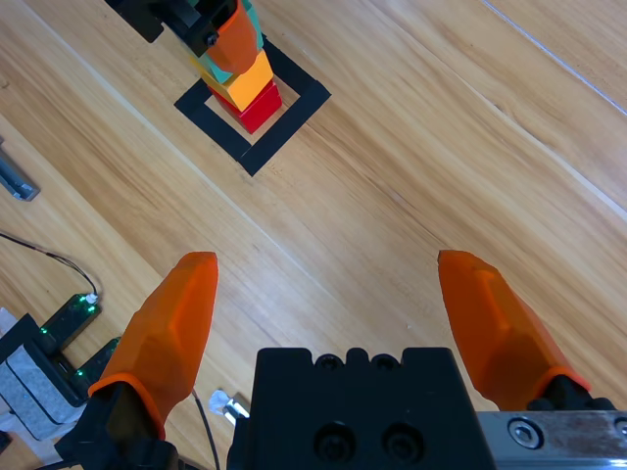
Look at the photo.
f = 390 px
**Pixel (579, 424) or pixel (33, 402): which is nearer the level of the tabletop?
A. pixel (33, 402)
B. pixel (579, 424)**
A

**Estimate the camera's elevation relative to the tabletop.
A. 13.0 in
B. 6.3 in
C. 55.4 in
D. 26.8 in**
A

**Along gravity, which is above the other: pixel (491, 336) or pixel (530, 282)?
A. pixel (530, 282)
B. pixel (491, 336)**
B

